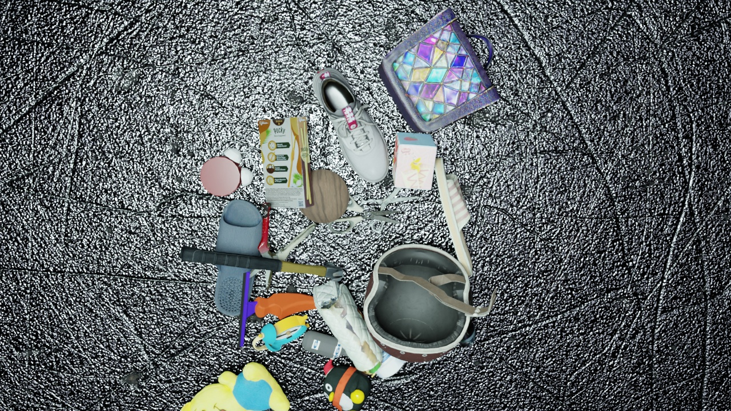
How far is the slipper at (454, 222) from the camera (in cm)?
111.7
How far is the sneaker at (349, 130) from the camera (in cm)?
107.2
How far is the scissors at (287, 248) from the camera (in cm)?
112.4
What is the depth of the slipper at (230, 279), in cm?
113.0
